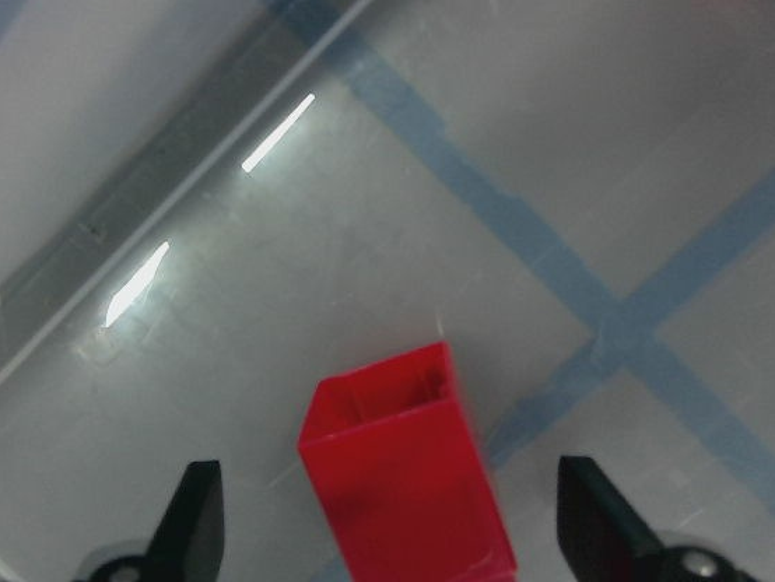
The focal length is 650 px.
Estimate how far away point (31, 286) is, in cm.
15.7
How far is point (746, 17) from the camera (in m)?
0.130
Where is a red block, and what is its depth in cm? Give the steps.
Position in the image: (386, 449)
Endpoints: (325, 508), (481, 460)
Size in the image = sqrt((481 - 325)^2 + (508 - 460)^2) = 163 px
Real size: about 3.0 cm
Distance = focal length * real size / size in the image = 650 * 3.0 / 163 = 12.0 cm
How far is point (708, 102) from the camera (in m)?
0.133
